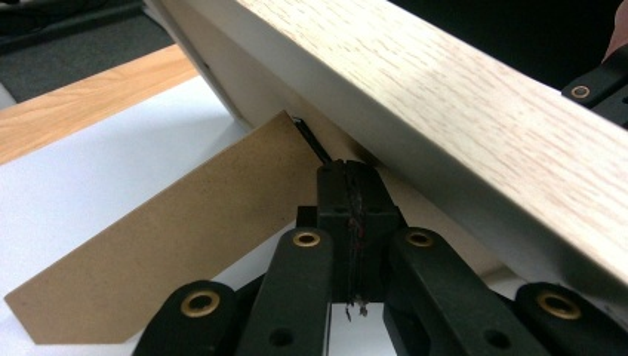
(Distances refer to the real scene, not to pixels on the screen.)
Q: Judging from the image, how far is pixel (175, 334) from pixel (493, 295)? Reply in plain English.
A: That's roughly 2.1 inches.
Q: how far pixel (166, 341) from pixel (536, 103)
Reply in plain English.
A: My estimate is 3.4 inches.
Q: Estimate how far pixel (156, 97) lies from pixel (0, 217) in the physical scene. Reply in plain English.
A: Straight line: 6.3 inches.
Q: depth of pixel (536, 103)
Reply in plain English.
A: The depth is 2.8 inches.
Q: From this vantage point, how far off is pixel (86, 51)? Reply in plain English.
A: Close to 55.1 inches.
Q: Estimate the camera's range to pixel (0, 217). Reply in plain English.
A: It's roughly 8.9 inches from the lens.
